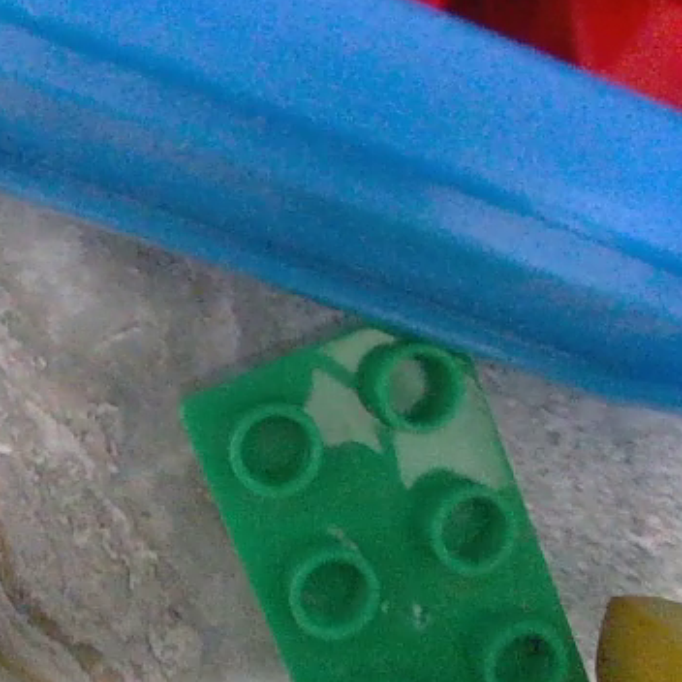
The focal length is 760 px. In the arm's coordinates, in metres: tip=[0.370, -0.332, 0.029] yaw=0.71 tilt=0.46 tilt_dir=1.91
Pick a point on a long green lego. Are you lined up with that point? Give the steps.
Long green lego: pixel (353, 462)
Where the gripper would land: (285, 643)
Error right in the image ≈ 0.006 m
Error up in the image ≈ 0.024 m
Image right, in the arm's axes = (cos(yaw), sin(yaw)) = (cos(0.71), sin(0.71)) = (0.758, 0.652)
Image up, in the arm's axes = (-sin(yaw), cos(yaw)) = (-0.652, 0.758)
Move = error right · image right + error up · image up = 0.006 · (0.758, 0.652) + 0.024 · (-0.652, 0.758) = (-0.011, 0.022) m
Target = tip + move = (0.370, -0.332) + (-0.011, 0.022) = (0.359, -0.310) m
Length of the move = √((-0.011)² + 0.022²) = 0.025 m
Lined up (within 0.02 m)? 0.025 ≥ 0.02, so no
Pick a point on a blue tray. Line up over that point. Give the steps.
Blue tray: pixel (113, 57)
Where the gripper would land: (285, 643)
Error right in the image ≈ -0.017 m
Error up in the image ≈ 0.052 m
Image right, in the arm's axes = (cos(yaw), sin(yaw)) = (cos(0.71), sin(0.71)) = (0.758, 0.652)
Image up, in the arm's axes = (-sin(yaw), cos(yaw)) = (-0.652, 0.758)
Move = error right · image right + error up · image up = -0.017 · (0.758, 0.652) + 0.052 · (-0.652, 0.758) = (-0.047, 0.028) m
Target = tip + move = (0.370, -0.332) + (-0.047, 0.028) = (0.323, -0.304) m
Length of the move = √((-0.047)² + 0.028²) = 0.055 m
Already lined up (within 0.02 m)? 0.055 ≥ 0.02, so no
